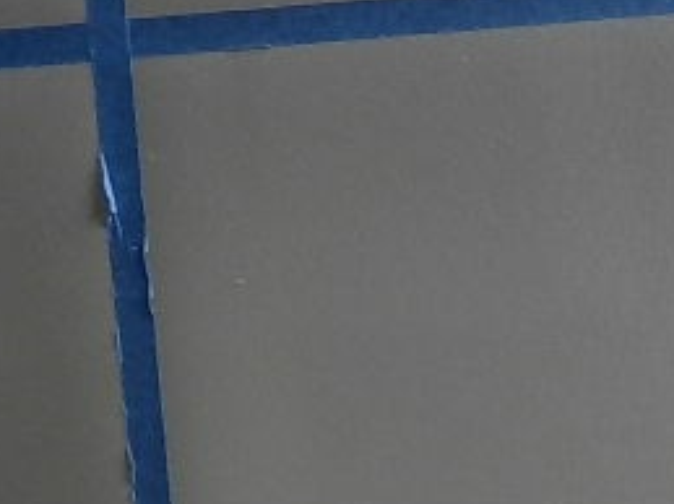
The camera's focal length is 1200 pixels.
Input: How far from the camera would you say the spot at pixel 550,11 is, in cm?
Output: 31.6 cm
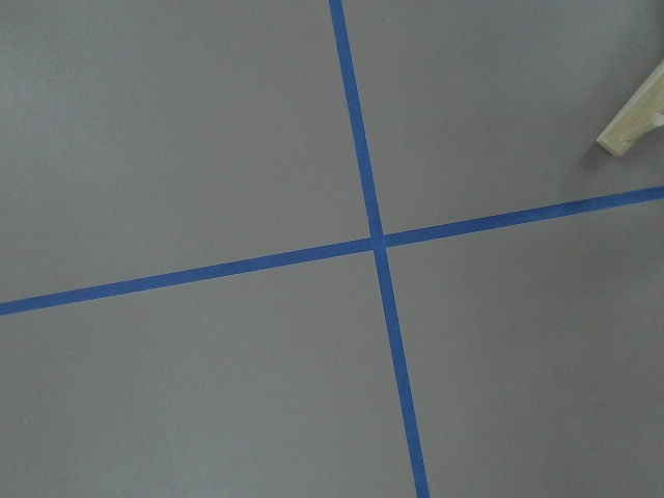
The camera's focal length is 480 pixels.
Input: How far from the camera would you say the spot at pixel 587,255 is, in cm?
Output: 37.7 cm
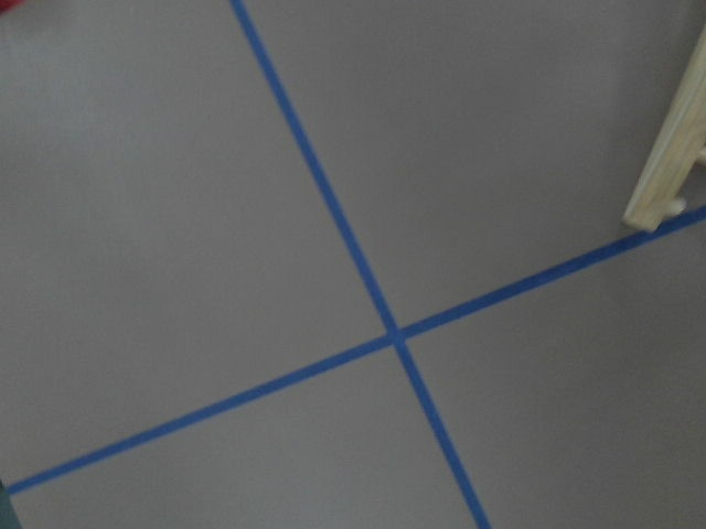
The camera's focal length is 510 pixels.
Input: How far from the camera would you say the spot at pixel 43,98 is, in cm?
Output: 45.1 cm
